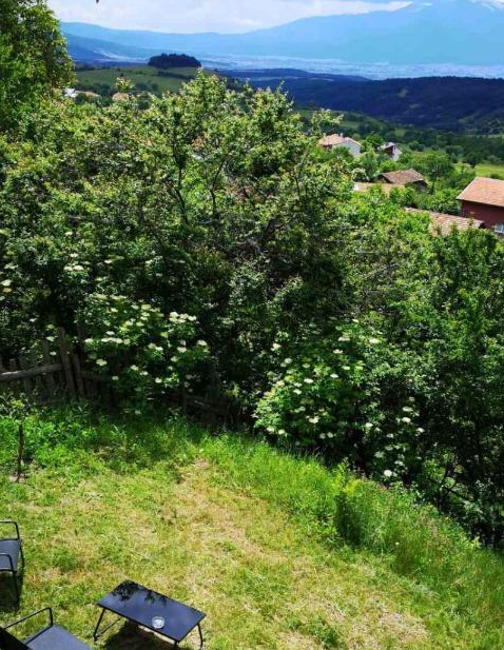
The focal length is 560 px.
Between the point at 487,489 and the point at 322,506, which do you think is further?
the point at 487,489

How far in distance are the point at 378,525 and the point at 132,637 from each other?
317 cm

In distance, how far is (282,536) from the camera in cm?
631

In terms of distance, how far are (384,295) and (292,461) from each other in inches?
182

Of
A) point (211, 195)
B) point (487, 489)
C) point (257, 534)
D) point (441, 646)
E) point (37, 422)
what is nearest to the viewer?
point (441, 646)

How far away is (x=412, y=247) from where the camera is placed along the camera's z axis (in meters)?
11.9

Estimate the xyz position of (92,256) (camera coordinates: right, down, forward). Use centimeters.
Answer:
(-268, -113, 948)

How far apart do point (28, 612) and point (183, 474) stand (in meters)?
2.79

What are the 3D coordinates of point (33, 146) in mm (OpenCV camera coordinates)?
(-4518, -3651, 11867)

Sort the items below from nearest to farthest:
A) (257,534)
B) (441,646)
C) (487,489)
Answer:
(441,646) < (257,534) < (487,489)

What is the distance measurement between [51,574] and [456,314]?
832 cm

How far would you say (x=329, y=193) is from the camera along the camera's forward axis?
1048 cm

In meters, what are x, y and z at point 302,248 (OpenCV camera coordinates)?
(0.91, -1.37, 10.24)

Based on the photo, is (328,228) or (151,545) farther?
(328,228)

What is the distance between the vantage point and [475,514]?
8429mm

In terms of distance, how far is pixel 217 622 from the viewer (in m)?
4.96

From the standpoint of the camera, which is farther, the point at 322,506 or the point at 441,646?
the point at 322,506

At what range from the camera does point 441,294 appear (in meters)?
10.9

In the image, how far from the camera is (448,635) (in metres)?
5.25

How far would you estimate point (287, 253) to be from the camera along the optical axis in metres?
10.5

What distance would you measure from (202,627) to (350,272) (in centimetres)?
719

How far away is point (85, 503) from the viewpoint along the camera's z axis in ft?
20.8

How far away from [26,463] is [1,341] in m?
3.15
